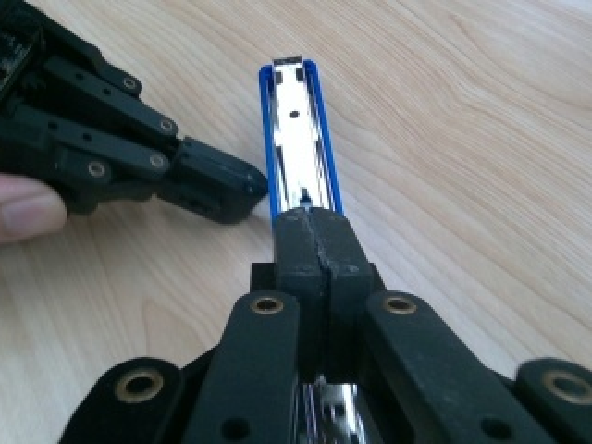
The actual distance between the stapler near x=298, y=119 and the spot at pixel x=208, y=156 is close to 0.039 meters.
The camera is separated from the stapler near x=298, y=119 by 0.140 meters.
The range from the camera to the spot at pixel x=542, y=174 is 0.182 meters.
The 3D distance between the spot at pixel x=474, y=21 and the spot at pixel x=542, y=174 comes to 0.107 meters.
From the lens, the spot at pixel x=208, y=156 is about 0.154 meters away.
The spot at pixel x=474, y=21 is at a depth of 0.233 meters.
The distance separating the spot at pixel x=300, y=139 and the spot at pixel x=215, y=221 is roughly 0.056 meters.
